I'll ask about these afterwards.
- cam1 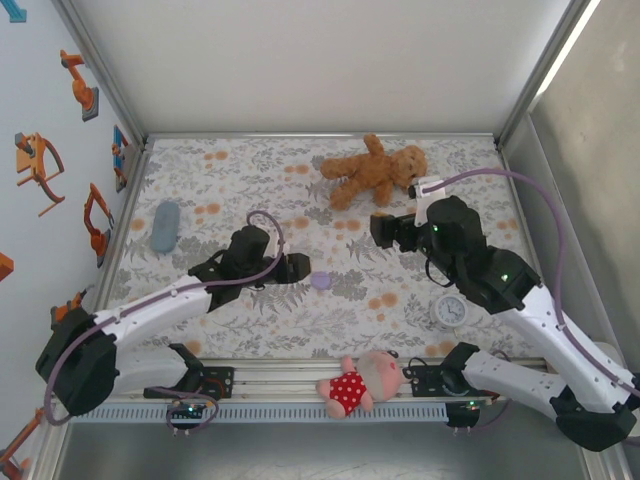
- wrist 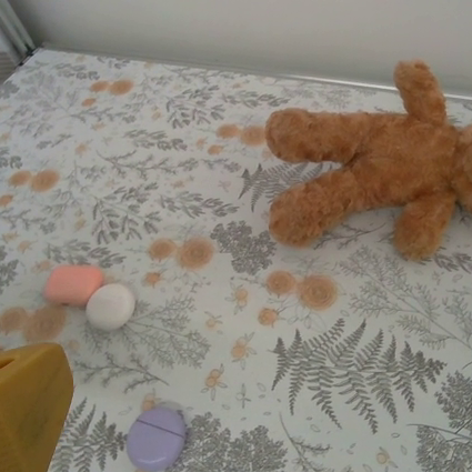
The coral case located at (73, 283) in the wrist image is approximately 60 millimeters in width.
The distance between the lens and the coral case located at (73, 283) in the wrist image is 466 millimeters.
